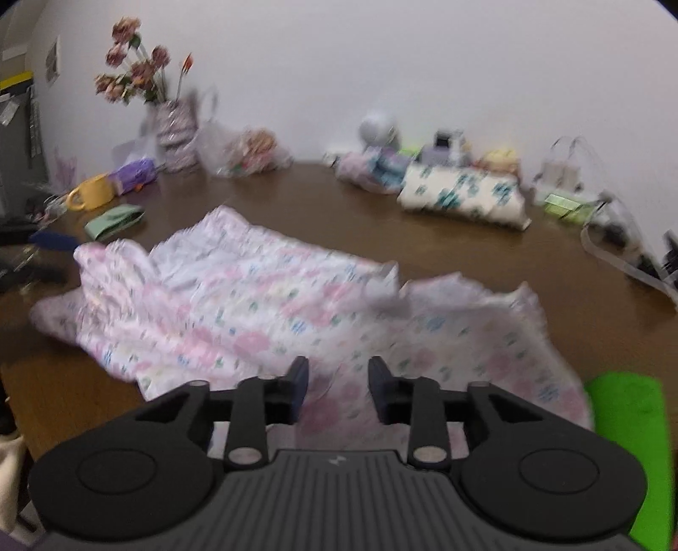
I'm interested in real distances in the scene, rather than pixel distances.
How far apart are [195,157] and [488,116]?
85.6cm

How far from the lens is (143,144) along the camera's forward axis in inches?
30.93

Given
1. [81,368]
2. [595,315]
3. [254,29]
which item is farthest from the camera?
[254,29]

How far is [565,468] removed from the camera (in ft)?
0.146

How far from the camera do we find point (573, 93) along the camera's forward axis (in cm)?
42.8

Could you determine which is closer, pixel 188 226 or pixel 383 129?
pixel 188 226

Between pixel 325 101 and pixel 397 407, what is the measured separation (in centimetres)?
78.8

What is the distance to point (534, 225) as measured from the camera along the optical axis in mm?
415

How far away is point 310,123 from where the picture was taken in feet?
2.441

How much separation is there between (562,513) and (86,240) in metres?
0.692

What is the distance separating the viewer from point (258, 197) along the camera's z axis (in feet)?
1.787

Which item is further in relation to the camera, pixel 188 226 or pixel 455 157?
pixel 455 157

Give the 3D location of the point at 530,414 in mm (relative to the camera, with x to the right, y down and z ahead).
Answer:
(51, 34, 70)

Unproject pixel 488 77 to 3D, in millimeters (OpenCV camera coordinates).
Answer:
(310, -441, 505)

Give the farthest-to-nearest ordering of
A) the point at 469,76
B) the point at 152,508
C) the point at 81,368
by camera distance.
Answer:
the point at 469,76, the point at 81,368, the point at 152,508

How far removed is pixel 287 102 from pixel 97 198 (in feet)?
1.919

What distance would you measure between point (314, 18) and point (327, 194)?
50.5cm

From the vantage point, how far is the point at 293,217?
1.478 ft

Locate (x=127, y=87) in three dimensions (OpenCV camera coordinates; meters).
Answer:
(-0.689, -0.648, 0.703)

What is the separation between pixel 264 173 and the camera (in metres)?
0.700

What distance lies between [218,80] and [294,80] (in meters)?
0.285

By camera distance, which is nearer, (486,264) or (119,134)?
(486,264)

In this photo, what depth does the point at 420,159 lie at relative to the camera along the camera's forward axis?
0.618m
